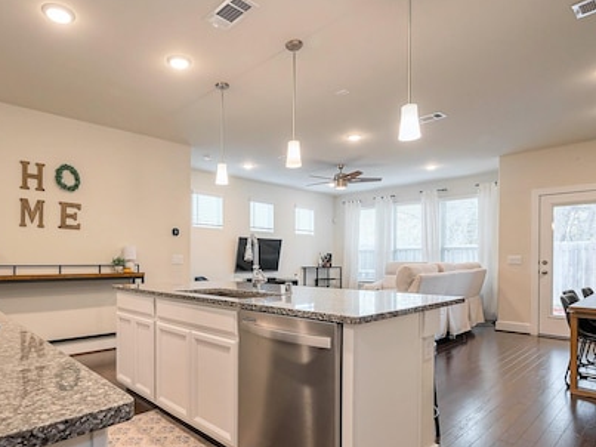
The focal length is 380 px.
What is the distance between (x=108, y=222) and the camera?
435 centimetres

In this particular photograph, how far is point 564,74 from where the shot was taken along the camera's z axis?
12.1 feet

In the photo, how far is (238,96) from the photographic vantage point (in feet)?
12.4

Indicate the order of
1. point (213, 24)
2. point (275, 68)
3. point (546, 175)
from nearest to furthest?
1. point (213, 24)
2. point (275, 68)
3. point (546, 175)

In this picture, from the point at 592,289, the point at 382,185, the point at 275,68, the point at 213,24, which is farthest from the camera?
the point at 382,185

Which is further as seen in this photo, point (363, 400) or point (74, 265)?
point (74, 265)

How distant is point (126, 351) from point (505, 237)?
18.7ft

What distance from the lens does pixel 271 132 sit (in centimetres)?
487

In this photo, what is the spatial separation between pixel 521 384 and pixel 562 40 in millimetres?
2754

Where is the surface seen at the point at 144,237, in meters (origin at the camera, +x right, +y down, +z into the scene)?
(-2.00, 0.19, 4.69)

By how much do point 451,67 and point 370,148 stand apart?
2361 mm

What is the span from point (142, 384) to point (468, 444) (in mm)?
2216

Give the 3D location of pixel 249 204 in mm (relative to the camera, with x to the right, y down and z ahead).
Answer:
(-1045, -340, 7734)

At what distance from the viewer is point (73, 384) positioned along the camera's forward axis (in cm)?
67

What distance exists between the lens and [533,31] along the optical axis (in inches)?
118

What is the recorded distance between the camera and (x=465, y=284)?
596cm

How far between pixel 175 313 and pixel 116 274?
2.22 meters

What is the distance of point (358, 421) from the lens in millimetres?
1550

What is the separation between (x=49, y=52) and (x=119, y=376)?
8.61ft

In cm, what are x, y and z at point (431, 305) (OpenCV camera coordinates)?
(63, 42, 197)

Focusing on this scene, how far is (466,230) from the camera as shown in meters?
7.84

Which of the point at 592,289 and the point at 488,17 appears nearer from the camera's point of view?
the point at 488,17

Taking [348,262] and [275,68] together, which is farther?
[348,262]
